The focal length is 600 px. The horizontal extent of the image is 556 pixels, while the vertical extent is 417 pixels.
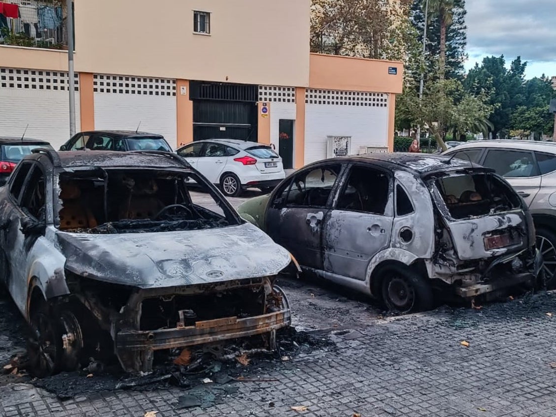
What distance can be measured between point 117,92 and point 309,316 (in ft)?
58.0

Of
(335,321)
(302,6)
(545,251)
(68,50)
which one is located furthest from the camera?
(302,6)

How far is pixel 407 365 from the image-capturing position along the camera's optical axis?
15.7 ft

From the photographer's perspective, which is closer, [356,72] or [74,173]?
[74,173]

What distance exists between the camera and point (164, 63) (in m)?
22.5

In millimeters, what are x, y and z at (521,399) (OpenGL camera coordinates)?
(1704, -1339, -4182)

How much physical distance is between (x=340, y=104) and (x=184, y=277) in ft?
79.0

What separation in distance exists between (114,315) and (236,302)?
105 cm

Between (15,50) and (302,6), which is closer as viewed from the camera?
(15,50)

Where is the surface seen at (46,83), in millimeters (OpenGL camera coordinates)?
(-8006, 4333, -20667)

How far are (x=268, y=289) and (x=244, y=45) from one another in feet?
68.4

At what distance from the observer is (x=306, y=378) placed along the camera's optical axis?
14.6ft

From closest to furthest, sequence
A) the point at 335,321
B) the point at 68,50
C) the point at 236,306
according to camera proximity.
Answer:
the point at 236,306, the point at 335,321, the point at 68,50

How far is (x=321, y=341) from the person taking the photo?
17.2 feet

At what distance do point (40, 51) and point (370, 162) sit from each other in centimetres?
1687

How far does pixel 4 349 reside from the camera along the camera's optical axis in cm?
519

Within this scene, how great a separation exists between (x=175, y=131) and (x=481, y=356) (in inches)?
771

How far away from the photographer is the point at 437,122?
125 ft

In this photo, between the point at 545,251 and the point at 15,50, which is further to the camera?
the point at 15,50

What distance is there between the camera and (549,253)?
734cm

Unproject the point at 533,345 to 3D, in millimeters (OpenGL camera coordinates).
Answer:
(2255, -1210, -5254)

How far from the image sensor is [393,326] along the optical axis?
5.63 metres

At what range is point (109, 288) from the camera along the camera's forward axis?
14.6ft
